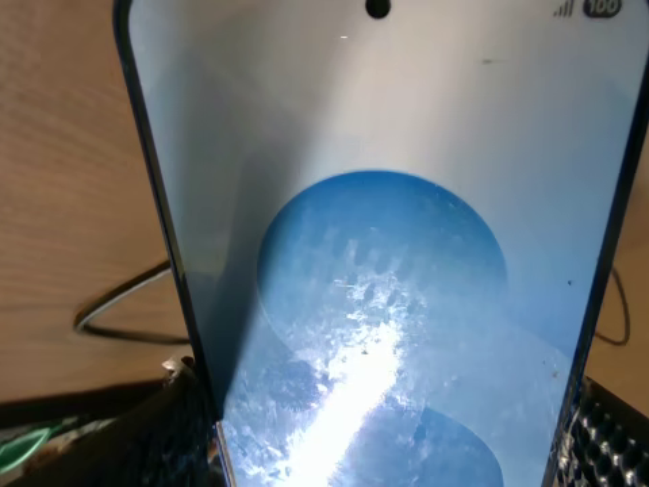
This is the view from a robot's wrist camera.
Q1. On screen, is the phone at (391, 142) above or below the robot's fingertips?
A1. In the shot, the phone at (391, 142) is above the robot's fingertips.

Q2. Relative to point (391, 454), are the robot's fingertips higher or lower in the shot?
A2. The robot's fingertips are higher in the shot.

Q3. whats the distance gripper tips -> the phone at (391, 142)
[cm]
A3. It's 5.6 cm.

